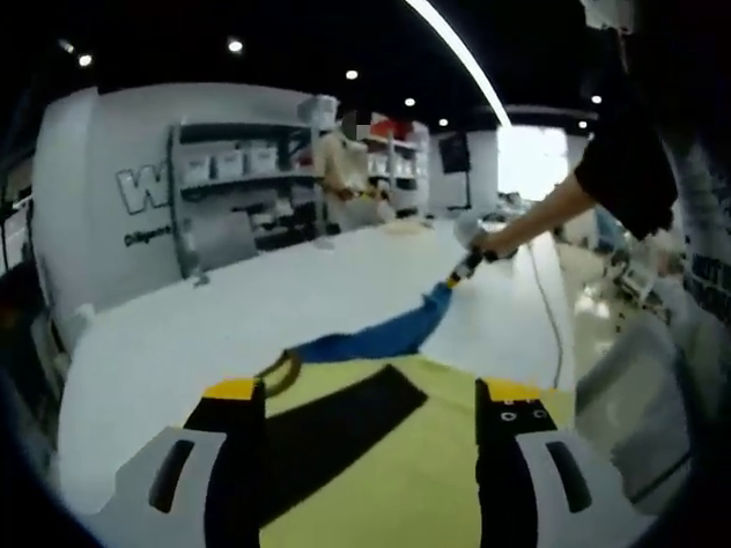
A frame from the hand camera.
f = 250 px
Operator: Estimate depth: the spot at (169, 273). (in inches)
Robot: 55.5 inches.
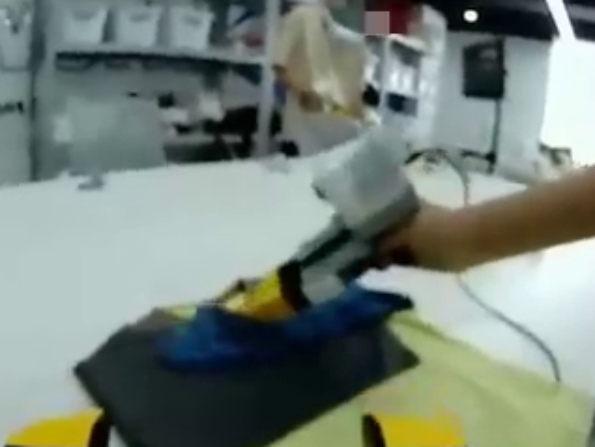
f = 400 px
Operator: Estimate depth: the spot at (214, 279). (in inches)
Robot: 22.6 inches.
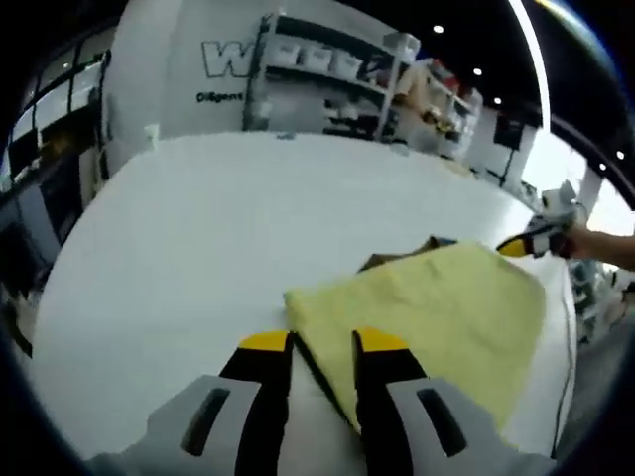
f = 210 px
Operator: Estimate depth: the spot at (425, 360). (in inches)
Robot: 5.4 inches.
